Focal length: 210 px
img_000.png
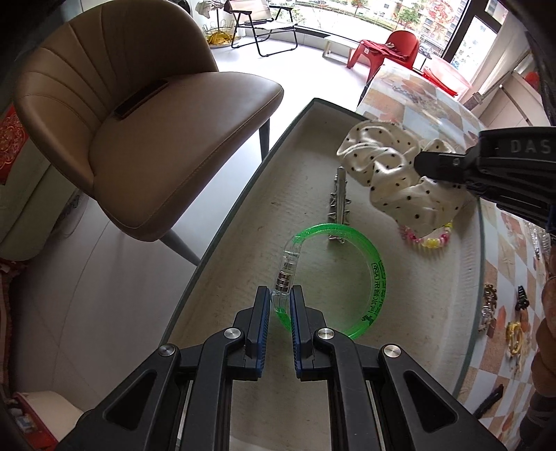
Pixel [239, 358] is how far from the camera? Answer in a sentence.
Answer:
The camera is separated from pixel [239, 358] by 68 mm.
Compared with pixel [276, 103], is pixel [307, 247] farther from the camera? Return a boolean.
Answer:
false
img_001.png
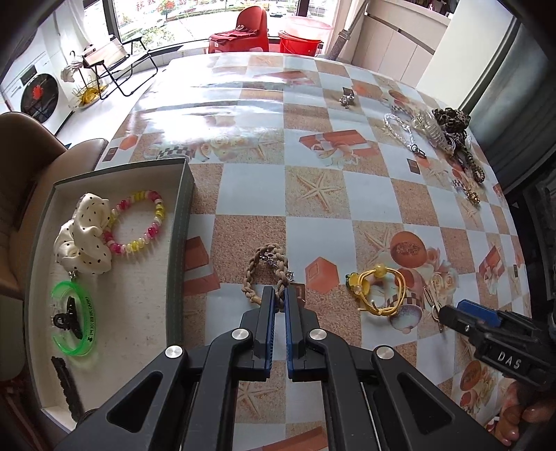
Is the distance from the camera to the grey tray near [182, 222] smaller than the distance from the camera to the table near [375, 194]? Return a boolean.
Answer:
true
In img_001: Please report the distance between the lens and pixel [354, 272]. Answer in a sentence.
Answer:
In camera coordinates, pixel [354, 272] has a depth of 188 mm.
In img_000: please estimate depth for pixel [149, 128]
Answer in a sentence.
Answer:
Pixel [149, 128] lies at roughly 352 mm from the camera.
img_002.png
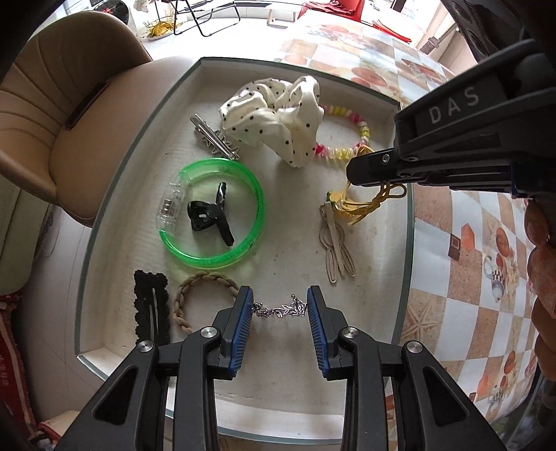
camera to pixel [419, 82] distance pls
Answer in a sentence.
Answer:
In this image, the depth of pixel [419, 82] is roughly 234 mm.
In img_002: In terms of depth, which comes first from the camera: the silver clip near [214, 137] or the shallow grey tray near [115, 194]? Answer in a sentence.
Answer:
Of the silver clip near [214, 137] and the shallow grey tray near [115, 194], the one in front from the camera's view is the shallow grey tray.
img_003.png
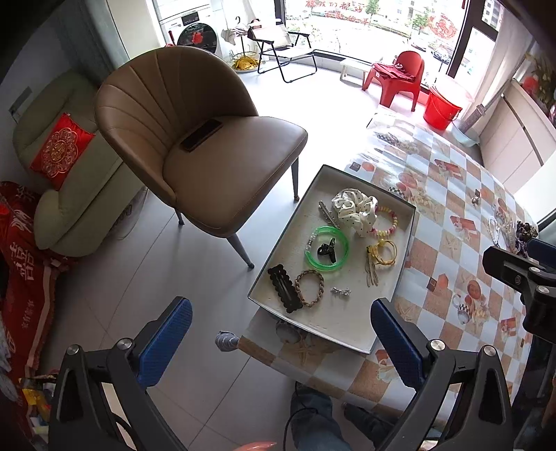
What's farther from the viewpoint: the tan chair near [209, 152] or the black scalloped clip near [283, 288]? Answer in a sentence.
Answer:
Of the tan chair near [209, 152] and the black scalloped clip near [283, 288], the one with the larger depth is the tan chair.
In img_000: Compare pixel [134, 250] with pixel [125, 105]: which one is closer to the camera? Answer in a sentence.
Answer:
From the camera's viewpoint, the closer of pixel [134, 250] and pixel [125, 105] is pixel [125, 105].
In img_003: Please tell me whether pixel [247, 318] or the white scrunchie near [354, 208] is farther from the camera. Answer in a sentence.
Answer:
Of pixel [247, 318] and the white scrunchie near [354, 208], the one with the larger depth is pixel [247, 318].
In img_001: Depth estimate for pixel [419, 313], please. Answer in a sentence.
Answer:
Measured from the camera, pixel [419, 313] is 176 mm away.
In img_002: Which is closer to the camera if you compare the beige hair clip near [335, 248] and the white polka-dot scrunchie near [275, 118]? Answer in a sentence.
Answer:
Looking at the beige hair clip near [335, 248] and the white polka-dot scrunchie near [275, 118], the camera sits closer to the white polka-dot scrunchie.
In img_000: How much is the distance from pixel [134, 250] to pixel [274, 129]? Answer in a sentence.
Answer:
Pixel [134, 250] and pixel [274, 129] sit about 839 mm from each other.
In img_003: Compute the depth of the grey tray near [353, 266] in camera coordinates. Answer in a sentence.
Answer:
Relative to the camera, the grey tray near [353, 266] sits at a depth of 356 mm.
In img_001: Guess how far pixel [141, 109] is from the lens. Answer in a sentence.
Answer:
Seen from the camera, pixel [141, 109] lies at a depth of 253 mm.
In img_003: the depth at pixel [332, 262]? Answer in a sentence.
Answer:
Pixel [332, 262] sits 358 mm from the camera.
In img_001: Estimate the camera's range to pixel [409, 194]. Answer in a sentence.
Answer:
Pixel [409, 194] appears at a camera distance of 232 mm.
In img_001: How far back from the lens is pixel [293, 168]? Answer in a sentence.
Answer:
Pixel [293, 168] lies at roughly 225 mm from the camera.
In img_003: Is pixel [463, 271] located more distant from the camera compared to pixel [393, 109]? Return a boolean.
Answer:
false
